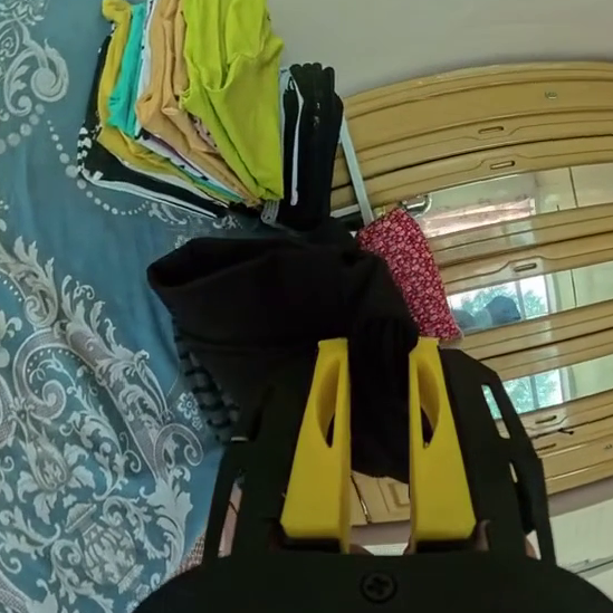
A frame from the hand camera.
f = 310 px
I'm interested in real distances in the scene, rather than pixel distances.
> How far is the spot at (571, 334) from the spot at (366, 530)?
About 1603 millimetres
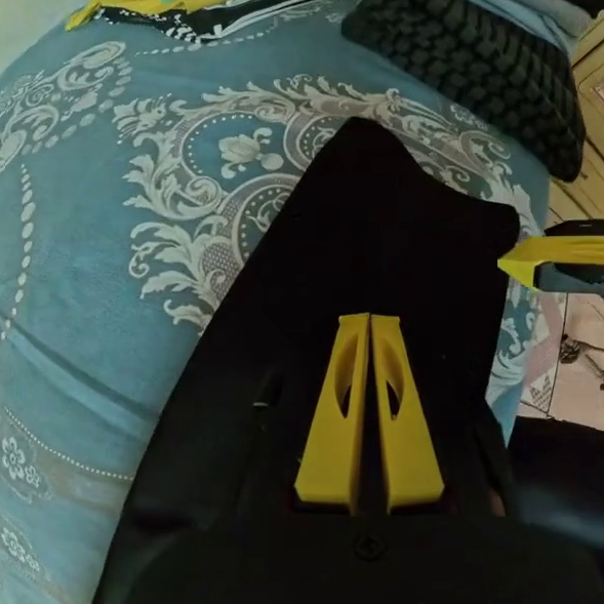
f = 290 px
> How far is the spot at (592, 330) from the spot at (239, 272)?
About 1932 millimetres
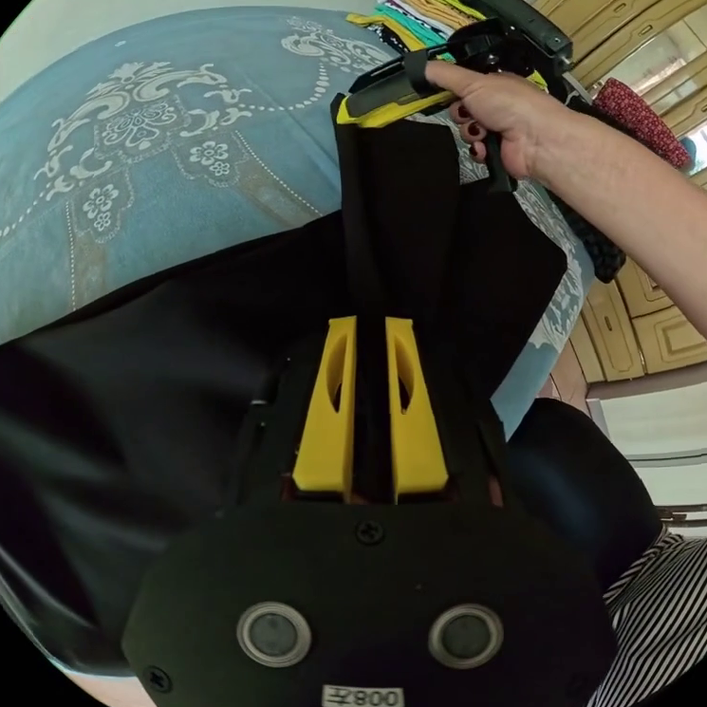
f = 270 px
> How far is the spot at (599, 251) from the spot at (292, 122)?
About 735 millimetres
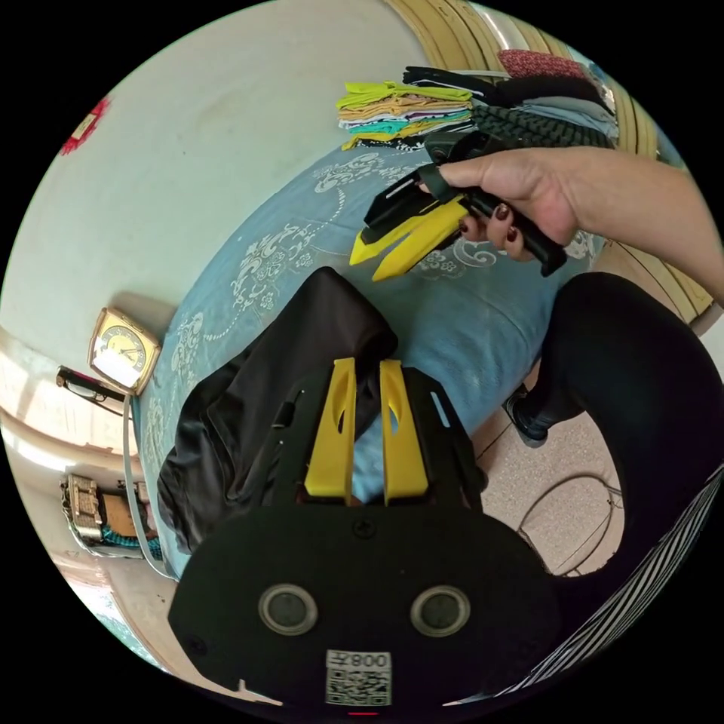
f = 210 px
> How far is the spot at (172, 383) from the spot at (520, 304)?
About 1127 millimetres
